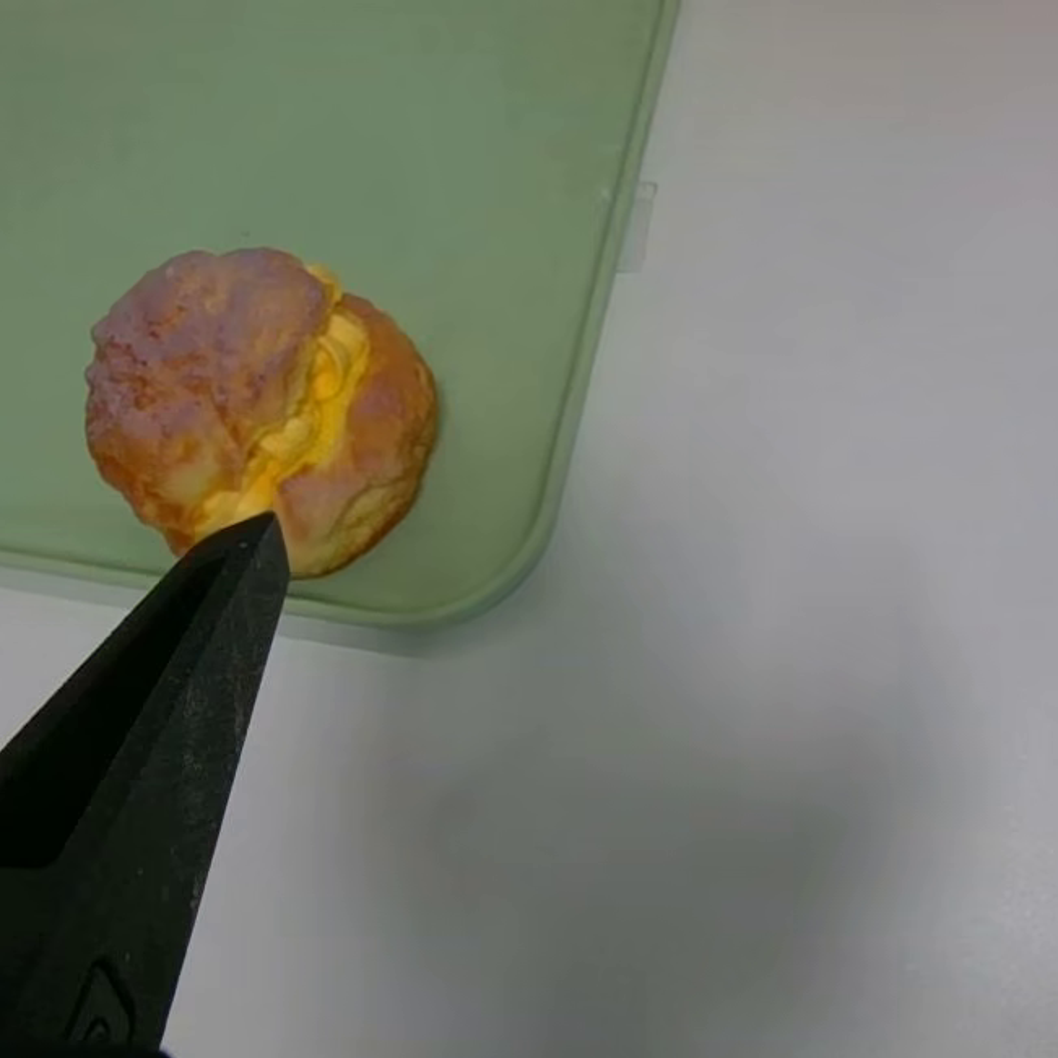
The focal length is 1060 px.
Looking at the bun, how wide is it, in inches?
2.9 in

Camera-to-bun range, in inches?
8.6 in

